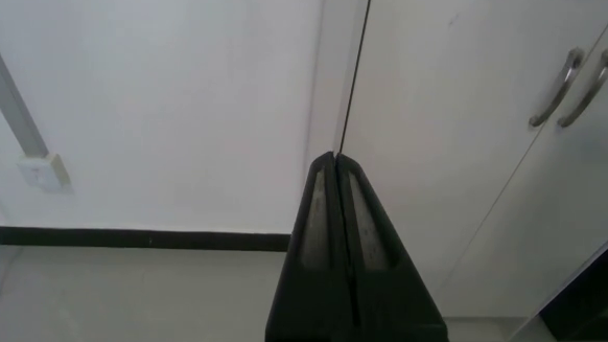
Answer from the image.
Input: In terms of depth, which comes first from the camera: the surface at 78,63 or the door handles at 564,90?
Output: the door handles at 564,90
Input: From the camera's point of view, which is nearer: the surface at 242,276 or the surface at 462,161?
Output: The surface at 462,161 is in front.
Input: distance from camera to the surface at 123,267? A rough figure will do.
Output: Maybe 37 inches.
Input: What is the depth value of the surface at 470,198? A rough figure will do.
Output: The depth is 21 inches.
